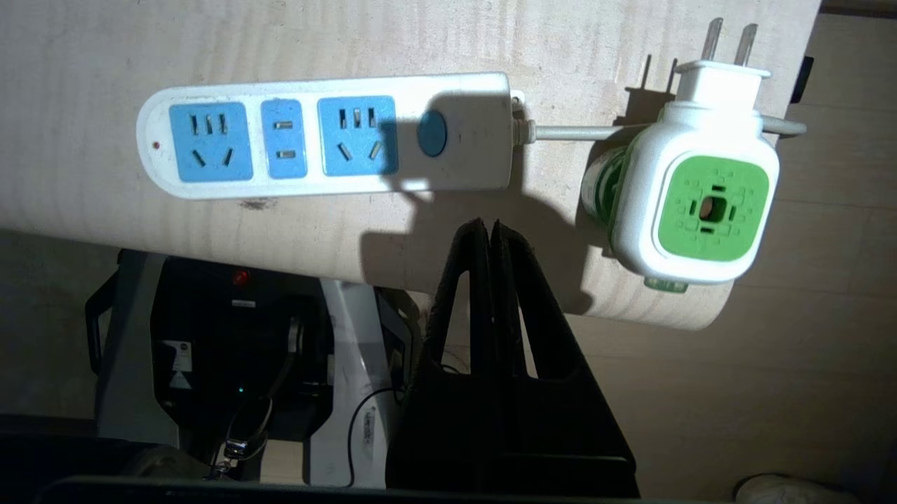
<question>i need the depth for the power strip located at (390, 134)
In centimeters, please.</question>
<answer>Looks like 21.3 cm.</answer>
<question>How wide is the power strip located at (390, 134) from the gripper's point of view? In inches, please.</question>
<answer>Around 2.1 in across.</answer>
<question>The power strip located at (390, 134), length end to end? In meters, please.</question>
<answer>0.177 m end to end.</answer>
